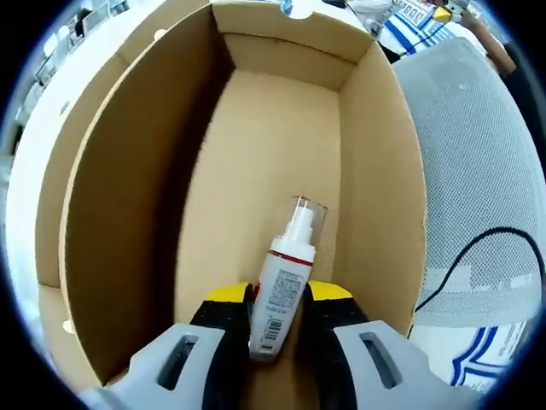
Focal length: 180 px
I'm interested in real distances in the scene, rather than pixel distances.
What is the Euclidean distance between the point at (x=362, y=66) and the point at (x=409, y=183)? Round it.
13 centimetres
How far does the camera sit from the point at (x=411, y=237)? Round it.
7 centimetres
From where this photo was taken, how far away is the point at (x=362, y=66)? Round it.
12 centimetres
